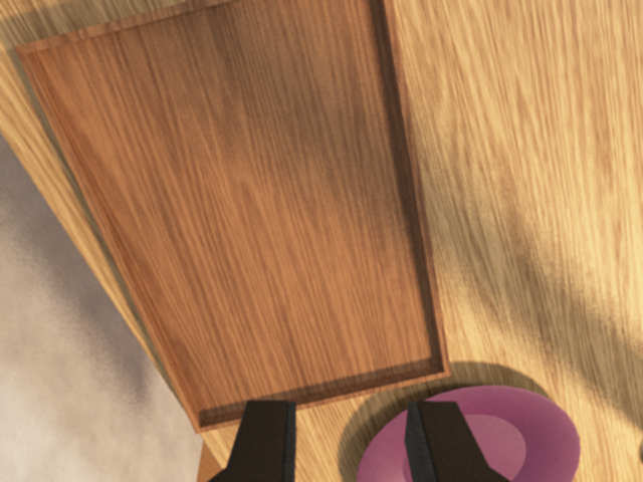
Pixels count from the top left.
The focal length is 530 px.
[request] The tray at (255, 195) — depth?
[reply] About 0.314 metres.
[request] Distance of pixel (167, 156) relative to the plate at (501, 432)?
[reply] About 0.323 metres.
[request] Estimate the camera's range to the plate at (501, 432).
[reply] About 0.413 metres.
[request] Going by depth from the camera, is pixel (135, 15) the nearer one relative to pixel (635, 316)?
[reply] Yes.
